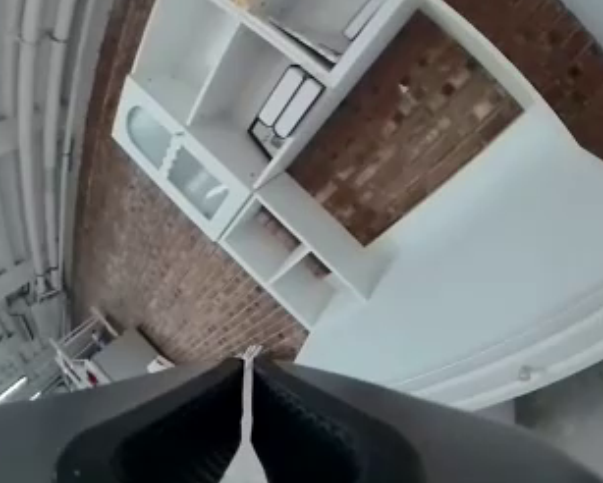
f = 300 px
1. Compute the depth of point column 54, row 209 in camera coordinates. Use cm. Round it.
186 cm
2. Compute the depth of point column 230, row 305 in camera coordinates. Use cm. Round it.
181 cm
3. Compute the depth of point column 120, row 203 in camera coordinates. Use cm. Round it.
179 cm
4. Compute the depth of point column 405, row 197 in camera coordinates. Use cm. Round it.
107 cm
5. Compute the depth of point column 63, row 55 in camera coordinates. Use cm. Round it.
102 cm
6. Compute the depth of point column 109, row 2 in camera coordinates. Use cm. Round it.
105 cm
